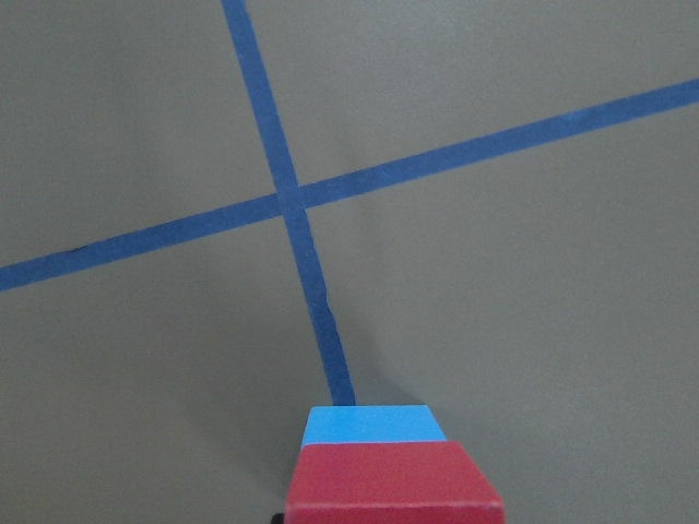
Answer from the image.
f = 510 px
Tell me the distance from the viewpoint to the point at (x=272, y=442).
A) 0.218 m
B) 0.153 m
A)
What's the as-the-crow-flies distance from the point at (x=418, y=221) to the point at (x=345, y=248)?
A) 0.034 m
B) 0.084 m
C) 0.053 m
A)
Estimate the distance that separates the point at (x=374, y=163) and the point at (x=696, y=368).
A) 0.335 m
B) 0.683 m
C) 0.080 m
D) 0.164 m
D)
